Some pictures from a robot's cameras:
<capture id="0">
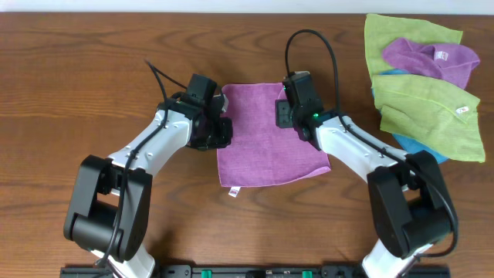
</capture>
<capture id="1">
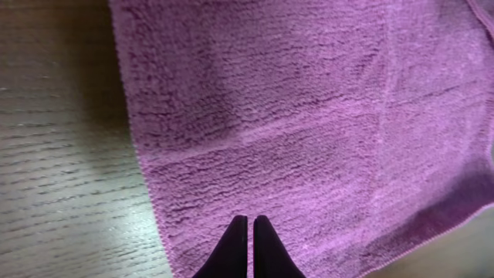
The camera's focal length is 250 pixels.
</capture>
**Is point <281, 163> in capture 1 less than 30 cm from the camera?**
yes

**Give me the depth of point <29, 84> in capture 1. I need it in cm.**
9.0 cm

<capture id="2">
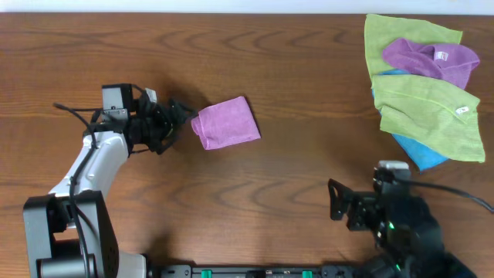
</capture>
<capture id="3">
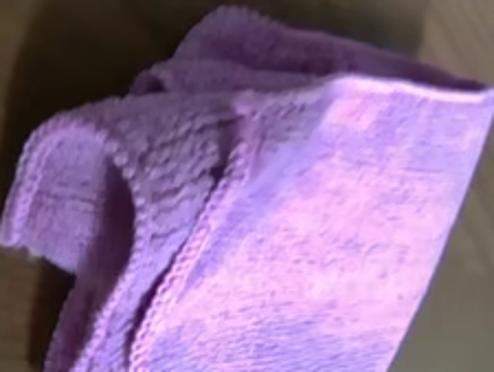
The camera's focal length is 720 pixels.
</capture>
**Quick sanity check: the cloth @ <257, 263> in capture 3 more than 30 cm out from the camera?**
no

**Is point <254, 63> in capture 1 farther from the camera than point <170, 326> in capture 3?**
no

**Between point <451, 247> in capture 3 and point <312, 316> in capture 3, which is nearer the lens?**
point <312, 316> in capture 3

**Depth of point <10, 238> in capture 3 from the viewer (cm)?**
15.2 cm

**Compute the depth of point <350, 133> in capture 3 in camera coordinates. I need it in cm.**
17.0 cm

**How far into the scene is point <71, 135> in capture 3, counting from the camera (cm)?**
13.3 cm

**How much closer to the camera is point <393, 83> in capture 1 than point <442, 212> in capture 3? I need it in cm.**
6.3 cm

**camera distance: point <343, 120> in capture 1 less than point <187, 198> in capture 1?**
no

